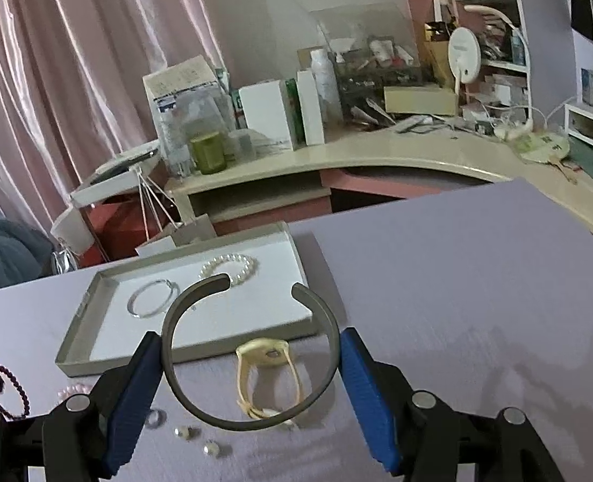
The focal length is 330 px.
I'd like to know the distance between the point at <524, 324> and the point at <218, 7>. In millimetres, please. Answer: 1124
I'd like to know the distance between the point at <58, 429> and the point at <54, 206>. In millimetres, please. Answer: 1302
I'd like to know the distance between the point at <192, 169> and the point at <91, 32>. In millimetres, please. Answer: 628
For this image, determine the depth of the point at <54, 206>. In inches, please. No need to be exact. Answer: 40
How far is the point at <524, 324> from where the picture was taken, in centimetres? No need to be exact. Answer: 26
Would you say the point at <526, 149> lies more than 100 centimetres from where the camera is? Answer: nope
